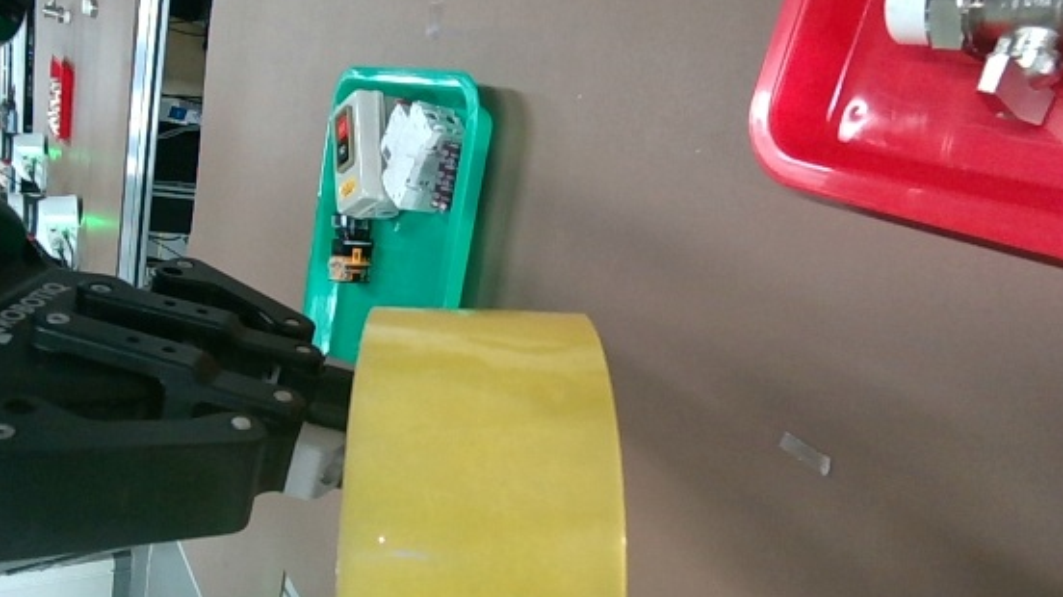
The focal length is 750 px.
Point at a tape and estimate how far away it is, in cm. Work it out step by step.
Location: (482, 524)
Edges: (338, 556), (627, 564)
Size in the image = √((627 - 338)² + (564 - 556)²) = 289 px
Actual size ≈ 5.0 cm
Distance = focal length × actual size / size in the image = 750 × 5.0 / 289 = 13.0 cm
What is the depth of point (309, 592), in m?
0.853
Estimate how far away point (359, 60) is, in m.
0.760
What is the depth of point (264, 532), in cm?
97.3
